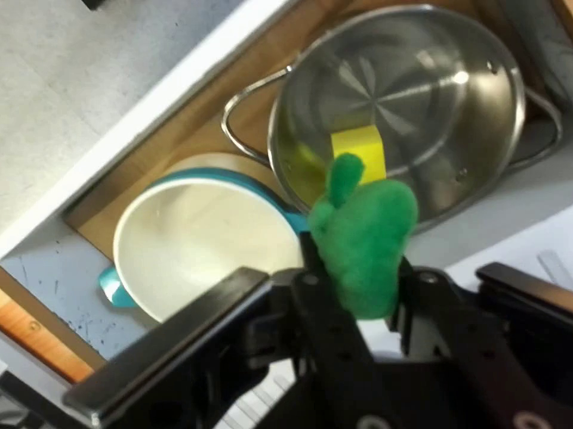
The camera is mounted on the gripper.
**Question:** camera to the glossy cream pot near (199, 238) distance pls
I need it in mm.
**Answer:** Around 344 mm

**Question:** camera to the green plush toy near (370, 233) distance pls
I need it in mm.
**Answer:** Around 137 mm

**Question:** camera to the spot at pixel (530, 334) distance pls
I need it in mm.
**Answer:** Around 111 mm

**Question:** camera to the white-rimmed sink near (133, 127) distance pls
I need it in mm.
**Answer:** Around 234 mm

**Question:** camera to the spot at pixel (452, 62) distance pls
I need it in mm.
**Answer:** Around 233 mm

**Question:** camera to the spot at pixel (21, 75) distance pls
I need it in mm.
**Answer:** Around 826 mm

